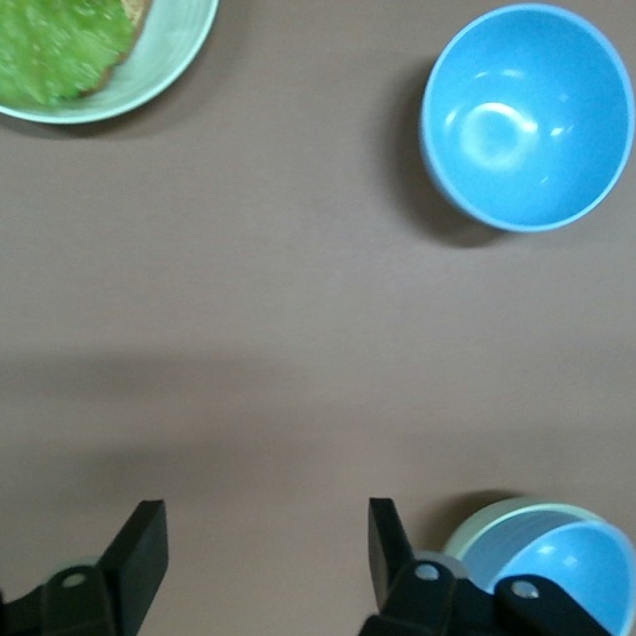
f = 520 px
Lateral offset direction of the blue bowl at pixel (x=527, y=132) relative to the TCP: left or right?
Right.
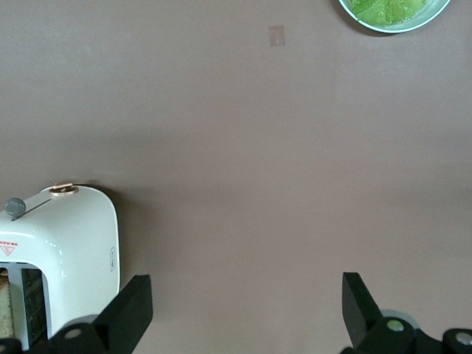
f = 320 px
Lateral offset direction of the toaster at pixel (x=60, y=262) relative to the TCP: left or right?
Left.
